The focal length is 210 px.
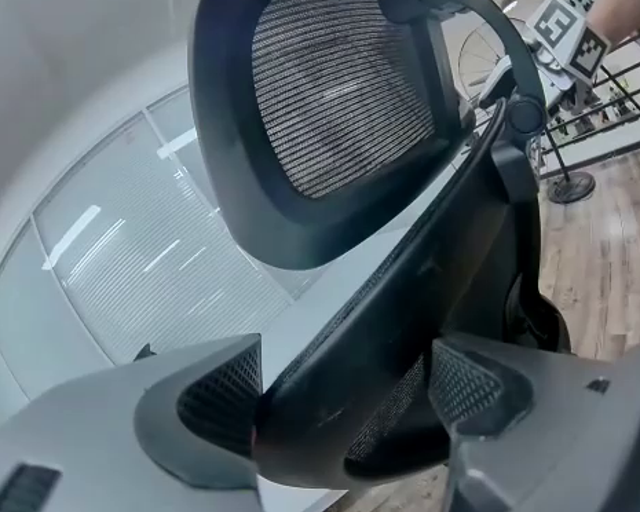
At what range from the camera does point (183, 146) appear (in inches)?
42.38

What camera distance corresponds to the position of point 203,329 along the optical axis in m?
1.075

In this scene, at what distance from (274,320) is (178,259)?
635 mm

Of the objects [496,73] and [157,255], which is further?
[157,255]

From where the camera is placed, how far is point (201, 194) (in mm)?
1109

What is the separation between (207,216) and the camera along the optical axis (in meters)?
1.115

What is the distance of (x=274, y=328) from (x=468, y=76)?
7.542 ft

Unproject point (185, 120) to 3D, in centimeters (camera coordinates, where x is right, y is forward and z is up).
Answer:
(-90.3, 107.5, 84.0)

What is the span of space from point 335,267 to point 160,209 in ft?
3.568

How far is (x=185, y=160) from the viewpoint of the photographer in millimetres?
1081

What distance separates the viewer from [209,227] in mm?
1118

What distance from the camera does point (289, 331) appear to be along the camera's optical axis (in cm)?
107.2

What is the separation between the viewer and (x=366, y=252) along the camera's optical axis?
1.178 m

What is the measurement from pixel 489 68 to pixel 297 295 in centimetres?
210.3

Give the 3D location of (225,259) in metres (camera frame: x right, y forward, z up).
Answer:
(-0.532, 1.136, -0.025)

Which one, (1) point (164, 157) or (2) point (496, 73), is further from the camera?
(1) point (164, 157)

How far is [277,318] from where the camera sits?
121.1 cm

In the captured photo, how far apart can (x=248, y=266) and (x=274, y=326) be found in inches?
14.80

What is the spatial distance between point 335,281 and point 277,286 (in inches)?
13.36

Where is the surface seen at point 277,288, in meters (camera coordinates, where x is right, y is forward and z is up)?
(-0.250, 1.219, -0.190)
